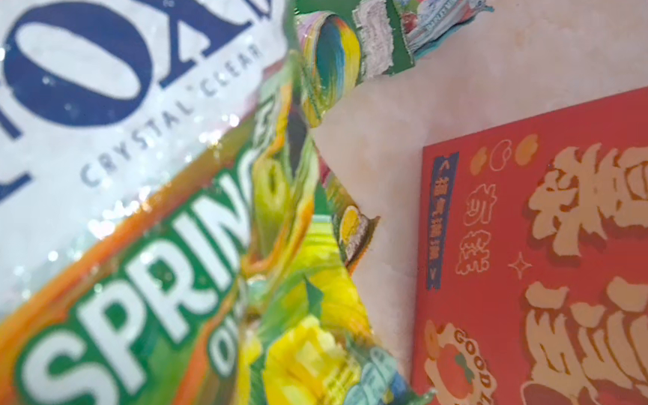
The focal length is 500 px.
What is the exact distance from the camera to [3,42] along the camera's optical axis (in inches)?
2.64

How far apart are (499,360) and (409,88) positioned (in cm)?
20.9

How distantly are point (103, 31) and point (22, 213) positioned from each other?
3.5cm

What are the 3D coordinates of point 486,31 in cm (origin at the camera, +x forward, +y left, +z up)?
(54.8, -14.7, 15.7)

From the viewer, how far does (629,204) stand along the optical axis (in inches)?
13.06

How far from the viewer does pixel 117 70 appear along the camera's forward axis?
0.079 meters

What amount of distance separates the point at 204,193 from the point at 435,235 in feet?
1.214

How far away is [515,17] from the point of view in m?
0.578

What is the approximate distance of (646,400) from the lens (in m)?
0.315

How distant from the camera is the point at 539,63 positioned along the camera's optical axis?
58.9 centimetres

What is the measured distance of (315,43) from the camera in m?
0.335

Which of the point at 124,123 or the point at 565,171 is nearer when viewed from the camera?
the point at 124,123

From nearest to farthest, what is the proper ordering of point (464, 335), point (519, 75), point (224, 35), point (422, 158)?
point (224, 35) < point (464, 335) < point (422, 158) < point (519, 75)

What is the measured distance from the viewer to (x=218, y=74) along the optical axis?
9.3 centimetres

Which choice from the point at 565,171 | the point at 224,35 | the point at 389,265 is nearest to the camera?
the point at 224,35

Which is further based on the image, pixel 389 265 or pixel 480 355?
pixel 389 265

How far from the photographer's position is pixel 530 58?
1.909 feet

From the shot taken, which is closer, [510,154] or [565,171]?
[565,171]

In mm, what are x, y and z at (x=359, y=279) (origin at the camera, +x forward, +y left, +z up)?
(418, -21, -53)

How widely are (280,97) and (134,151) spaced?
0.040 m

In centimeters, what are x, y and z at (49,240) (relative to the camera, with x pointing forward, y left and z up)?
(6.3, 3.7, -0.5)

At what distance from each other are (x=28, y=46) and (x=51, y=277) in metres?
0.036

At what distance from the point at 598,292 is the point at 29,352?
0.326 meters
